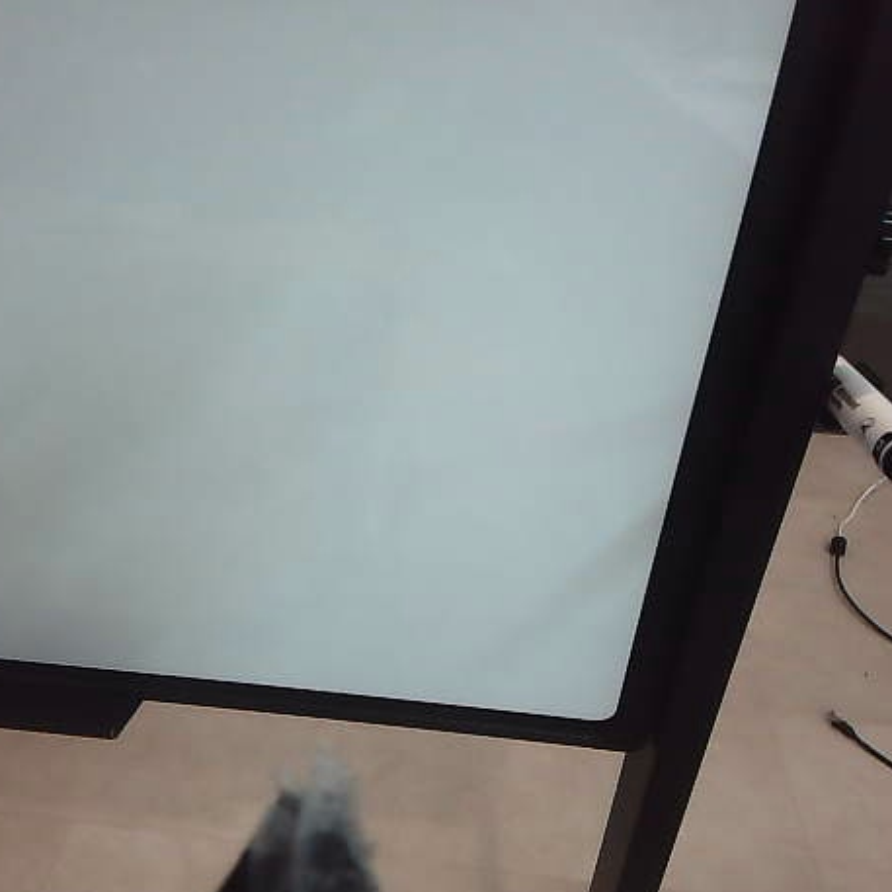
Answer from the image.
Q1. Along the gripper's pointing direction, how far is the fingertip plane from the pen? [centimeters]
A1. 17.0 cm

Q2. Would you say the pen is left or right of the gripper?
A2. right

